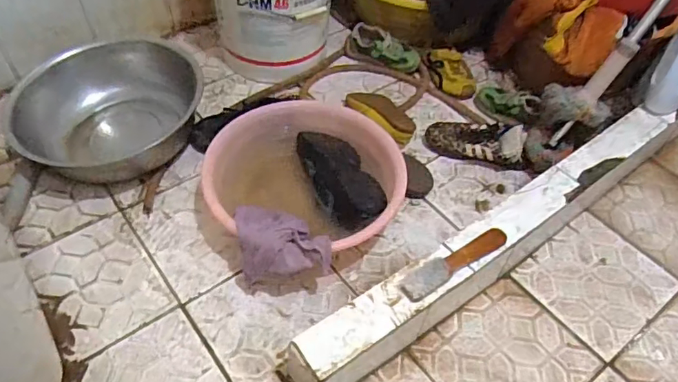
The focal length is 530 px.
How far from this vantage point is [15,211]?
0.980 meters

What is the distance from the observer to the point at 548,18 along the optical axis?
1.140 metres

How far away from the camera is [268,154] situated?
1.004 meters

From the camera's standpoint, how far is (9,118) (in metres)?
1.007

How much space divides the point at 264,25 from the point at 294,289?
59.3 centimetres

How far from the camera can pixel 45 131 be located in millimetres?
1060

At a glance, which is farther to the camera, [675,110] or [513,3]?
[513,3]

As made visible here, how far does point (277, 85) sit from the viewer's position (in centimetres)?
122.3

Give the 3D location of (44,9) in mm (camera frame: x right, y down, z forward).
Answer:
(-650, -401, 1161)

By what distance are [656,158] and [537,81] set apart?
0.306 metres

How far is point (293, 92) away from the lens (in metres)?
1.232

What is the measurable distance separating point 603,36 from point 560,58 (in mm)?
87

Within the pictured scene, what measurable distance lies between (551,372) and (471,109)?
2.004 ft

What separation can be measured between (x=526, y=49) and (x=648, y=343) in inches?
26.81

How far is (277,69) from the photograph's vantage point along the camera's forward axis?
4.135 feet

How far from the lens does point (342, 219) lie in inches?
36.59

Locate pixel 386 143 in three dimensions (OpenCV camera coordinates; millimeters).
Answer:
(88, -88, 980)

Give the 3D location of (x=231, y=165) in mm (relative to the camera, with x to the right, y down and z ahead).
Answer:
(-198, -48, 967)

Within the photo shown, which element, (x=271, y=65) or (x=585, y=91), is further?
(x=271, y=65)

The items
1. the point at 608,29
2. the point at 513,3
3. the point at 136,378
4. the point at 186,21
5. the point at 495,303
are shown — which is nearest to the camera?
the point at 136,378

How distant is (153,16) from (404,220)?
81.7 cm

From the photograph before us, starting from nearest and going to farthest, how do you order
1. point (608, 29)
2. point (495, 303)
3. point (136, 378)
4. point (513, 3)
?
1. point (136, 378)
2. point (495, 303)
3. point (608, 29)
4. point (513, 3)
